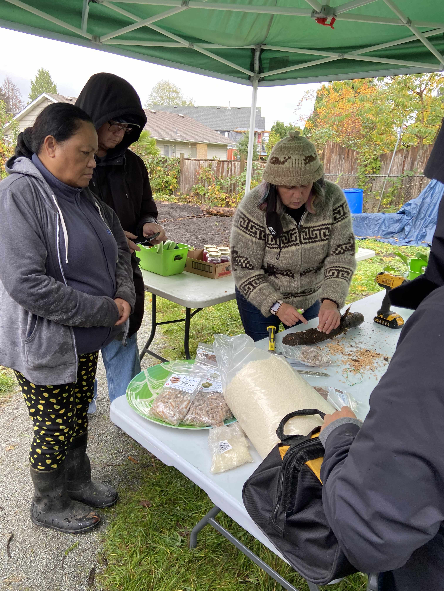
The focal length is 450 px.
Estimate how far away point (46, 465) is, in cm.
154.8
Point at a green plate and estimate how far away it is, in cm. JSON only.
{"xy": [147, 397], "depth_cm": 129.7}
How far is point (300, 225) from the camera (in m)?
1.870
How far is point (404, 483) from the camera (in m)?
0.706
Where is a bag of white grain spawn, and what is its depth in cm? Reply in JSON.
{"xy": [264, 391], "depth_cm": 115.4}
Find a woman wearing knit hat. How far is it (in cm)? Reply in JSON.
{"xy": [292, 243], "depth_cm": 186.8}
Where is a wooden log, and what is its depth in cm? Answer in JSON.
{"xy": [322, 336], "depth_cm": 172.3}
